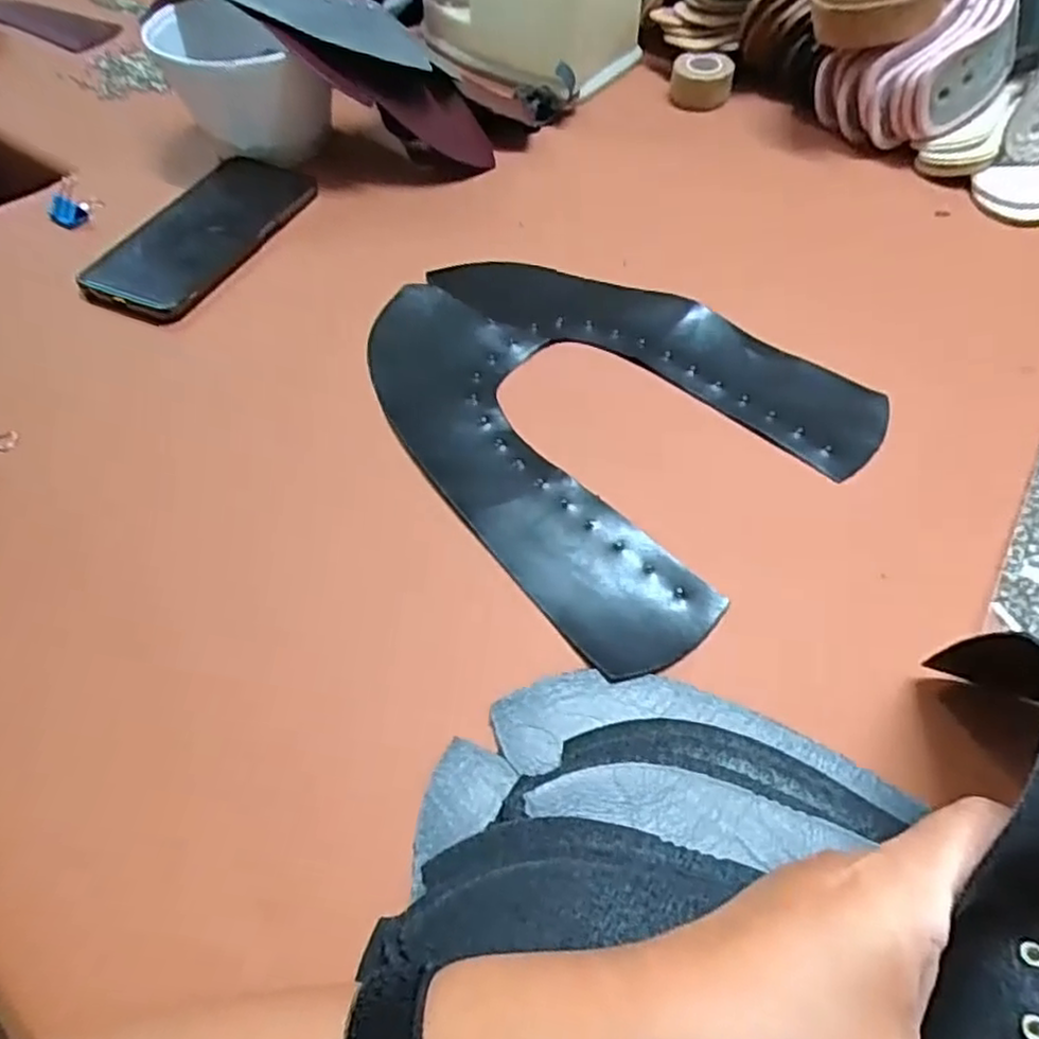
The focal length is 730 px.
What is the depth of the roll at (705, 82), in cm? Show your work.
Endpoints: (669, 82), (733, 82)
Physical size ≈ 5.3 cm
Size in pixels = 733 - 669 = 64 px
Depth = focal length * physical size / size in pixels = 730 * 5.3 / 64 = 60.5 cm
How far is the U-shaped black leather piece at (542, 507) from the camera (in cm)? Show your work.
Endpoints: (388, 301), (725, 612)
Physical size ≈ 26.1 cm
Size in pixels = sqrt((725 - 388)^2 + (612 - 301)^2) = 459 px
Depth = focal length * physical size / size in pixels = 730 * 26.1 / 459 = 41.5 cm
